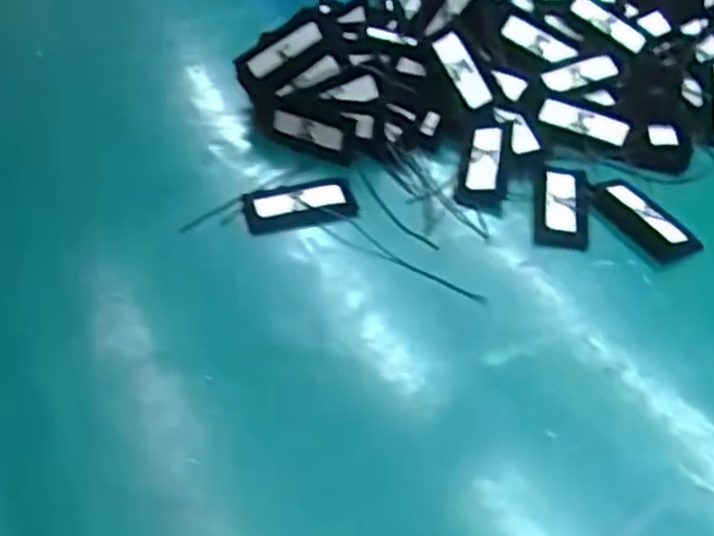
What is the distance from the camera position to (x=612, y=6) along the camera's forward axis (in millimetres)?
583

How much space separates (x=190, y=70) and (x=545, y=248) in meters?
0.35

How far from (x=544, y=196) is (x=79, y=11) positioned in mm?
943

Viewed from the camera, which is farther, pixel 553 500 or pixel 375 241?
pixel 375 241

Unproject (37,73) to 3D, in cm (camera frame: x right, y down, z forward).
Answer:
(-57.0, -34.7, 123.9)

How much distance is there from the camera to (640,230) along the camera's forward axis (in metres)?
0.46

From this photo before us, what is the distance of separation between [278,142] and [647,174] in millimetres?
258

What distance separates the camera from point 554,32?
22.19 inches

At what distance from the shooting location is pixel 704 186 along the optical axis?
1.654 feet

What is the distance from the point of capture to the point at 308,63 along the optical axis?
1.692 feet

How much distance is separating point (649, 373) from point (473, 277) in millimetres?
107

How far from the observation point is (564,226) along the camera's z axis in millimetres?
464

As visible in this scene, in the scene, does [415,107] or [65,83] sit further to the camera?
[65,83]

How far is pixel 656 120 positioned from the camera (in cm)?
52.6

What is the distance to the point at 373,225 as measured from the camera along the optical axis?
0.46 metres

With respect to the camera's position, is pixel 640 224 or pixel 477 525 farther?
pixel 640 224

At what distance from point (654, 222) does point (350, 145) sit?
0.20 m

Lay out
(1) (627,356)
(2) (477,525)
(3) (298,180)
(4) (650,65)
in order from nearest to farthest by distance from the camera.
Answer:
(2) (477,525) → (1) (627,356) → (3) (298,180) → (4) (650,65)

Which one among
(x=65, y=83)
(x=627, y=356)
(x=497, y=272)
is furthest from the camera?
(x=65, y=83)

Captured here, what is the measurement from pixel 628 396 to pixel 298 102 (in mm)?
294

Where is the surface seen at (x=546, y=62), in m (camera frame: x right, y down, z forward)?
(0.138, -0.151, 0.547)

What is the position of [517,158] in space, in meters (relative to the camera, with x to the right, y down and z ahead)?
(0.108, -0.075, 0.502)

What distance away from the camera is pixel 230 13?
0.68m
